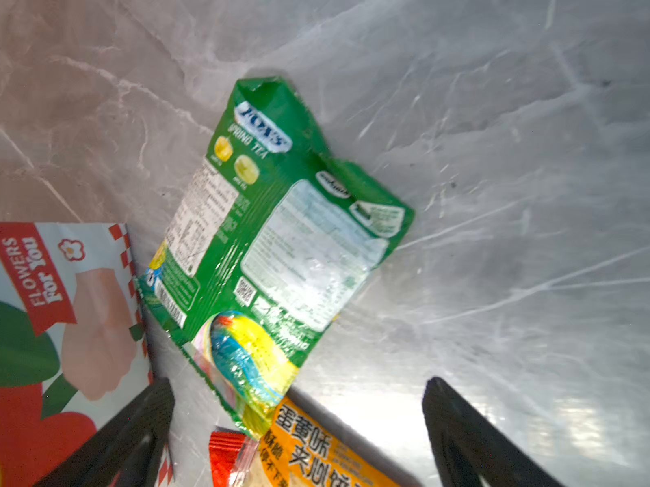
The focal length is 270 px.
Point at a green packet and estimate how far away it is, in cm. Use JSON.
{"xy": [286, 225], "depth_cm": 14.2}
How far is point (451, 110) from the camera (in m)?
0.134
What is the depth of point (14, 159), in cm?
32.1
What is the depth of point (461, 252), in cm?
13.4
